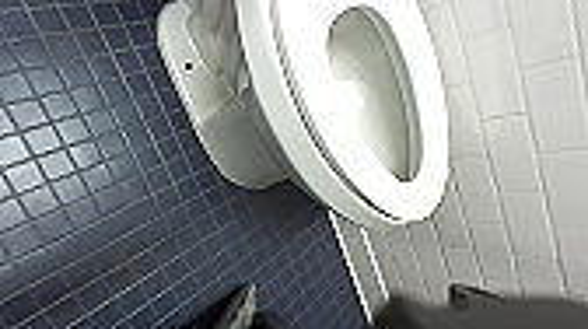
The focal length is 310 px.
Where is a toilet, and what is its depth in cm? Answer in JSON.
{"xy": [306, 75], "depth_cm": 40.4}
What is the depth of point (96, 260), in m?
0.63
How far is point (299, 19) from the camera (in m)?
0.41
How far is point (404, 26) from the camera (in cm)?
56.6
